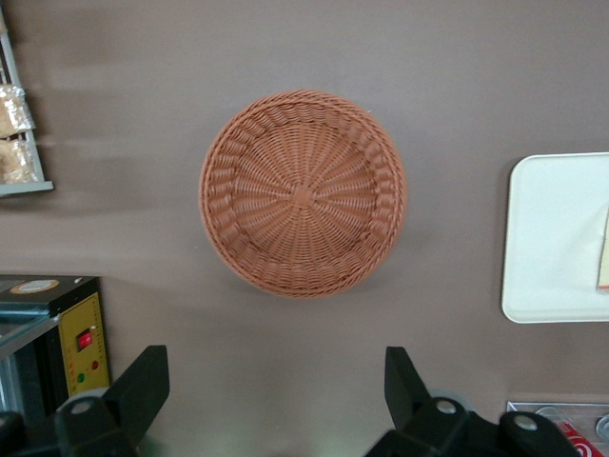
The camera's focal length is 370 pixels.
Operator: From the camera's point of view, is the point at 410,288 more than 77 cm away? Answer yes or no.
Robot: no
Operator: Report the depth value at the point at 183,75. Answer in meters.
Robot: Its depth is about 0.546 m.
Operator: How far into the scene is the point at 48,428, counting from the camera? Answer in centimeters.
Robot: The point at 48,428 sits about 10.2 cm away.
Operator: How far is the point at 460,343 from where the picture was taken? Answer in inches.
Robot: Maybe 24.0 in.
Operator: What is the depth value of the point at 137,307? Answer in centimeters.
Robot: About 62.7 cm from the camera.
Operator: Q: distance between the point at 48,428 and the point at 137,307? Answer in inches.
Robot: 22.5 in
